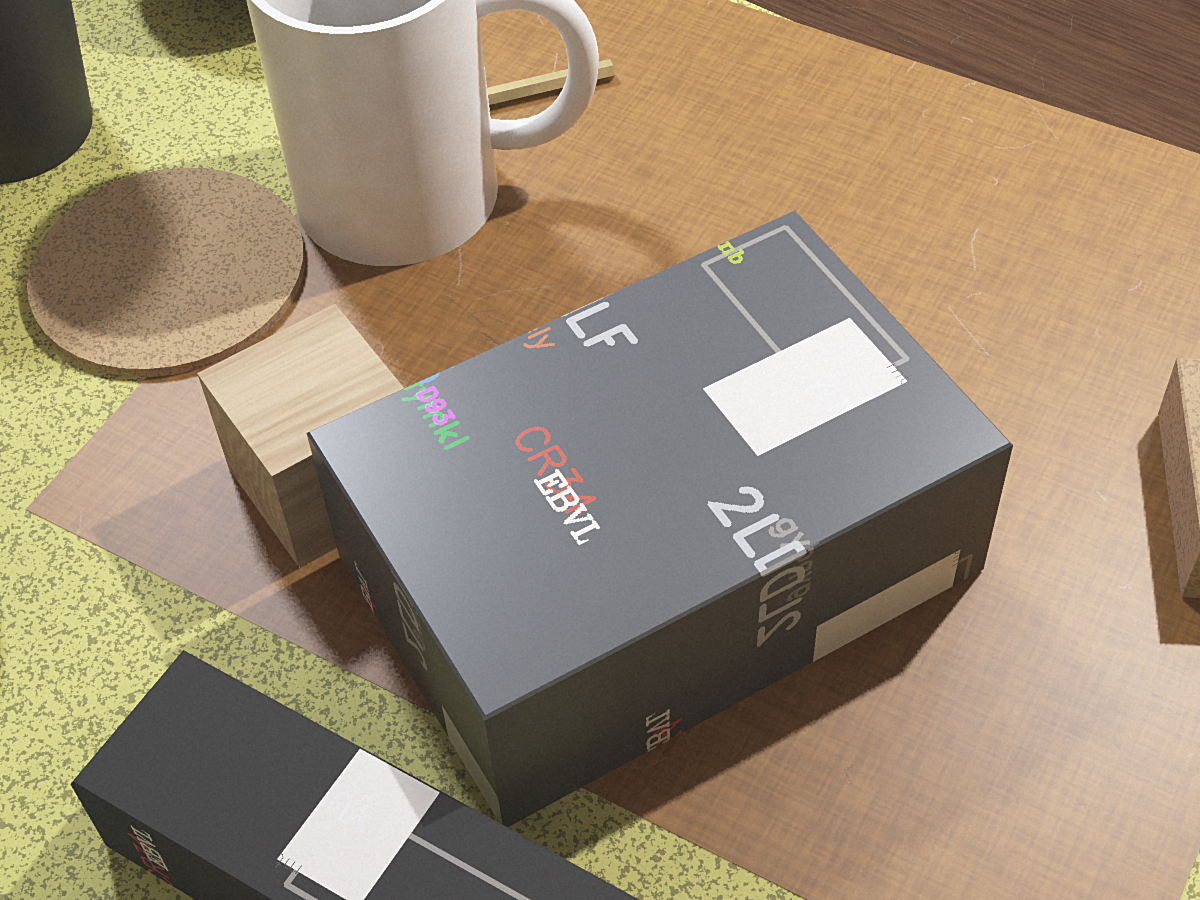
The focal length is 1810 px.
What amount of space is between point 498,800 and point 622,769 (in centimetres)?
4.0

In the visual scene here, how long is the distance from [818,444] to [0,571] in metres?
0.243

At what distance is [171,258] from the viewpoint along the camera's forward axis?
60.0cm

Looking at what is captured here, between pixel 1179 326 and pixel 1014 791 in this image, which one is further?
pixel 1179 326

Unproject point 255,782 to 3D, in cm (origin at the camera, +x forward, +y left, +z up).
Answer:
(44.5, 8.5, -8.2)

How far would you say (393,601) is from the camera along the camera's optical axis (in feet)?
1.553

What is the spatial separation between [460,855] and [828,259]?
19.8cm

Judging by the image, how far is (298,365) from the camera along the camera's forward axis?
0.516 metres

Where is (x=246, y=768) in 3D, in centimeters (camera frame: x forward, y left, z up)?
(44.7, 8.8, -7.9)

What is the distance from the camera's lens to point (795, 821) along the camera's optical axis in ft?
1.552

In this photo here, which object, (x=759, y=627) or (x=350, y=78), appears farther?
(x=350, y=78)

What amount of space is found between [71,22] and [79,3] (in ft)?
0.281

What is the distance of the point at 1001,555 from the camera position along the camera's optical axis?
522 millimetres

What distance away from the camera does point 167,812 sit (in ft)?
1.446

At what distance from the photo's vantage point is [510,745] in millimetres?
443

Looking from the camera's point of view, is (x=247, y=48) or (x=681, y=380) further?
(x=247, y=48)

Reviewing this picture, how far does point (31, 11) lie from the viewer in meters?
0.583
